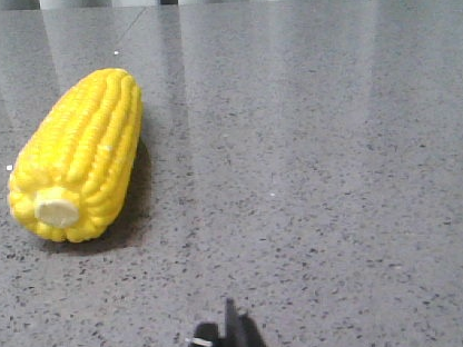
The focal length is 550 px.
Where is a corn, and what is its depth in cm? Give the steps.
Position in the image: (78, 155)
Endpoints: (33, 134), (130, 173)
Apparent size = √((130 − 33)² + (173 − 134)²) = 105 px
Physical size ≈ 4.8 cm
Distance = focal length × physical size ÷ apparent size = 550 × 4.8 ÷ 105 = 25.1 cm
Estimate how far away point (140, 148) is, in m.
0.342
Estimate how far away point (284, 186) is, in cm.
29.2
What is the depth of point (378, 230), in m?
0.253
